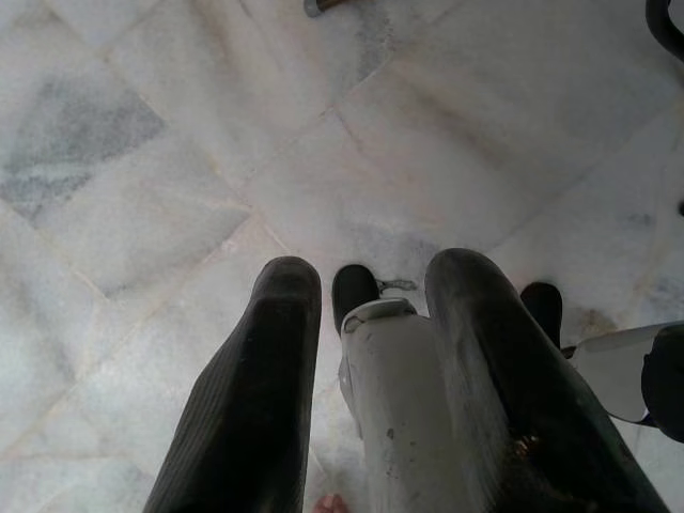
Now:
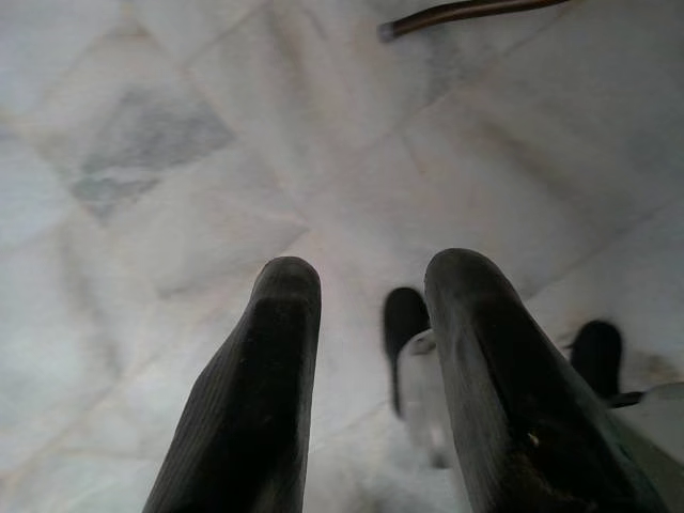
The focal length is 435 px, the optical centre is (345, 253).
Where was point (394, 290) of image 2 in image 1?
[342, 268]
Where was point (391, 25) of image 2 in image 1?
[315, 0]
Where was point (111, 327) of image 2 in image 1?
[57, 330]
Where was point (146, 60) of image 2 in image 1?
[62, 48]
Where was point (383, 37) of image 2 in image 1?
[309, 12]
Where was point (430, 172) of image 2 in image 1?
[368, 148]
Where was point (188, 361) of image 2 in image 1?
[141, 357]
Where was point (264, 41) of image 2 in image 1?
[187, 21]
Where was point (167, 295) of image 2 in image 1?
[112, 292]
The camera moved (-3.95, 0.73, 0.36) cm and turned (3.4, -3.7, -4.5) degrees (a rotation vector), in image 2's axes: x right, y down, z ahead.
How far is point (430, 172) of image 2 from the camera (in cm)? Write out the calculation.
Same point in image 1: (368, 148)
Lens distortion: small
With the camera's turn undone = (368, 148) rotated by (-3.4, 3.7, 4.5) degrees = (403, 178)
Disparity in x = 403 − 430 = -27 px
Pixels from centre = 403 − 345 = 58 px
Depth = (focal length × move right − pixels from centre × move ahead) ÷ disparity = (435 × (-3.95) − 58 × 0.36) ÷ (-27) = (-1718.25 − 20.88) ÷ (-27) = -1739.13 ÷ (-27) = 64.4 cm
